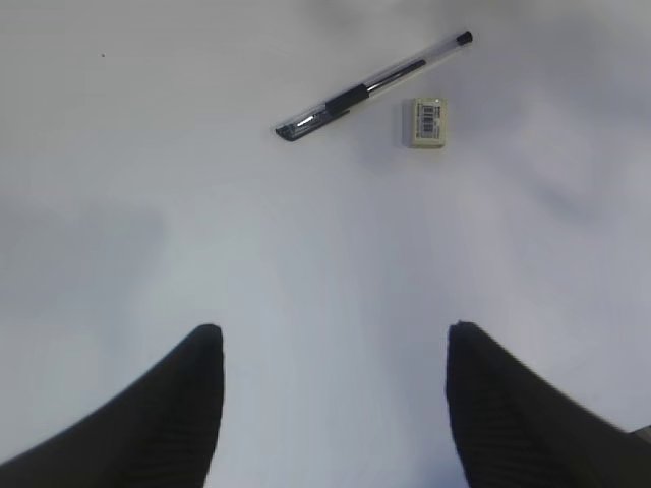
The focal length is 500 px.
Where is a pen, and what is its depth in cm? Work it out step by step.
Position in the image: (329, 111)
Edges: (280, 135), (472, 36)
Apparent size = √((472 − 280)² + (135 − 36)²) = 216 px
Actual size ≈ 15.0 cm
Distance = focal length × actual size / apparent size = 500 × 15.0 / 216 = 34.7 cm
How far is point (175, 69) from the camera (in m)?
0.344
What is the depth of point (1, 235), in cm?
33.0
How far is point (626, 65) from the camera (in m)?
0.358
